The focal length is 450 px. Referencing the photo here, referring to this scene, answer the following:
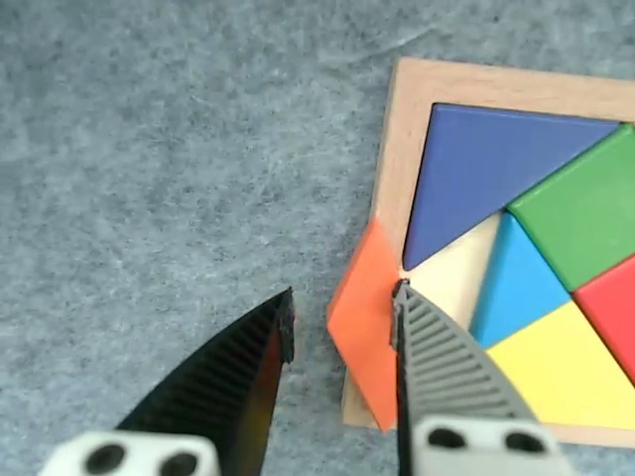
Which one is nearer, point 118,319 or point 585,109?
point 585,109

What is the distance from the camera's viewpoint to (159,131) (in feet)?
0.411

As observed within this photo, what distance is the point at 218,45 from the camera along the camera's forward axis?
0.116 metres

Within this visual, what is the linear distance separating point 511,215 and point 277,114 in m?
0.071

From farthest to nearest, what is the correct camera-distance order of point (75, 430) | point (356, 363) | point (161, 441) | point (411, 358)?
point (75, 430) > point (356, 363) > point (411, 358) > point (161, 441)

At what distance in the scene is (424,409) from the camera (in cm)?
8.2

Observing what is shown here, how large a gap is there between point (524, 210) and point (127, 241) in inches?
4.61

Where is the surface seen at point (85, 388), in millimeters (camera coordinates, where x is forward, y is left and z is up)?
(164, 84, -55)

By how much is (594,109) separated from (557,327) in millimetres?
65

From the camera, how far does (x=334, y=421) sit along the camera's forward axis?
169mm

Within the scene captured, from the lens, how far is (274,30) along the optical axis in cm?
11.5

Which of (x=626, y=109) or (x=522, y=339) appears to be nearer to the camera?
(x=626, y=109)

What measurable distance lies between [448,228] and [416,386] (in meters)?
0.054

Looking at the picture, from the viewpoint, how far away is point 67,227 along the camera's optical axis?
5.42 inches

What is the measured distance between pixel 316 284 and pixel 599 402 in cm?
10.3

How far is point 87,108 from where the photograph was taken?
123 mm

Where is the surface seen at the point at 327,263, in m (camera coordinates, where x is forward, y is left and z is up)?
(0.142, -0.004, -0.008)

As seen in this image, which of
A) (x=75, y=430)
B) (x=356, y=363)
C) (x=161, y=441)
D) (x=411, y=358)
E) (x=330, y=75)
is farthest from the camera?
(x=75, y=430)

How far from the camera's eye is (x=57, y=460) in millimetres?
70

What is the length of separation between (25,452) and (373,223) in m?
0.169

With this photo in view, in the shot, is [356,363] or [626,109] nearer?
[626,109]

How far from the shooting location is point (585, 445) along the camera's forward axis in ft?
0.560

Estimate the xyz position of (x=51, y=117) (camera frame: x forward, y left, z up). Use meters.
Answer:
(0.124, 0.073, 0.033)
